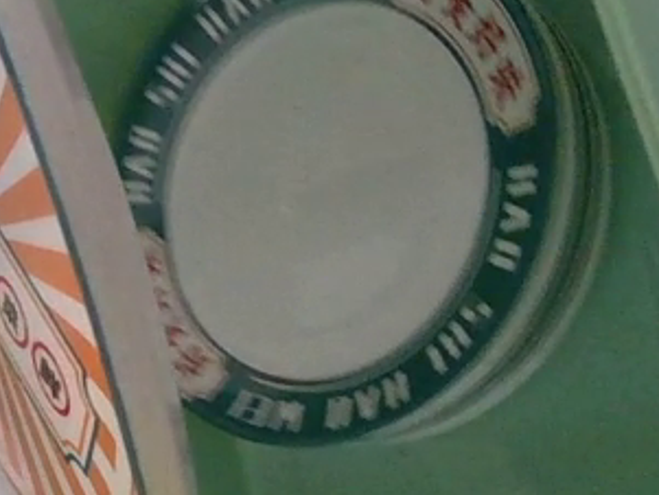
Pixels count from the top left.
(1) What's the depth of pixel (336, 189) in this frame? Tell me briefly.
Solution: About 12.5 inches.
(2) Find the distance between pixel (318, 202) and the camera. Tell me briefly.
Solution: About 12.7 inches.
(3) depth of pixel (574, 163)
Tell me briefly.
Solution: The camera is 10.3 inches from pixel (574, 163).
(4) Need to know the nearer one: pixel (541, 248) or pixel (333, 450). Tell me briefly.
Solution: Looks like pixel (541, 248).
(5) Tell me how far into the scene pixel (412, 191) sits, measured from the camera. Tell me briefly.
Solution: It's about 11.7 inches away.
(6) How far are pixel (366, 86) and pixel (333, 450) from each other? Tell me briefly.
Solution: Around 5.5 inches, point to point.
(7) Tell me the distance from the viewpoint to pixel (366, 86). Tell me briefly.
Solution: I'd say 12.2 inches.
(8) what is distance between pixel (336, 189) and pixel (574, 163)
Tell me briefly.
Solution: Roughly 3.5 inches in a straight line.
